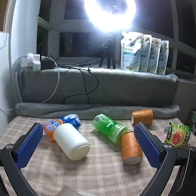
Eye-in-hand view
### What distance separates the white bottle at pixel (71, 141) from the green bottle at pixel (109, 128)?
Around 5.1 inches.

### How long would a straight line from the grapefruit-label bottle at pixel (177, 135) to the checked tablecloth at pixel (94, 174) be?
Around 11.1 inches.

### will need to grip the green bottle at pixel (109, 128), how wide is it
Around 2.2 inches.

### I need to know which is nearer the camera, the checked tablecloth at pixel (94, 174) or the green bottle at pixel (109, 128).
The checked tablecloth.

